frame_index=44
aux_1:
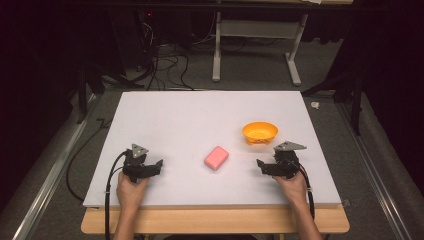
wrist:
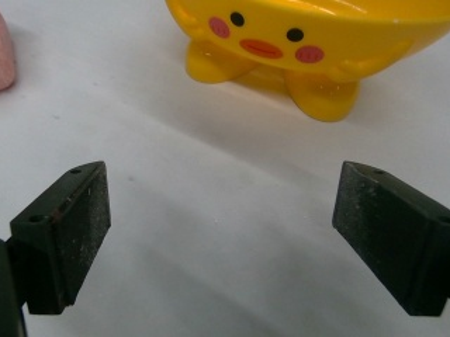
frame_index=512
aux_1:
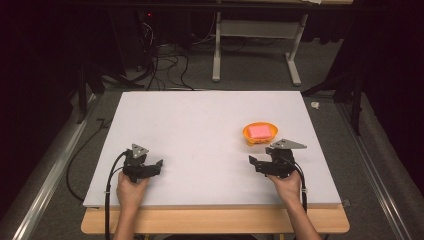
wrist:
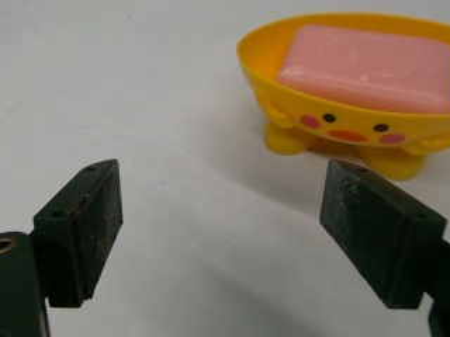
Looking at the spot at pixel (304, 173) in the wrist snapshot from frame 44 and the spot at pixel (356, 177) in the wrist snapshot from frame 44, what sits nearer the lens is the spot at pixel (356, 177) in the wrist snapshot from frame 44.
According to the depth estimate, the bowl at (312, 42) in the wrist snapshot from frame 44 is 10.8 centimetres from the camera.
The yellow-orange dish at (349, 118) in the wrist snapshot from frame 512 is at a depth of 13.7 centimetres.
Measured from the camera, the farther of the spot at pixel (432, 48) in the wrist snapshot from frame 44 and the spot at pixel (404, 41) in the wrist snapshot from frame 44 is the spot at pixel (432, 48) in the wrist snapshot from frame 44.
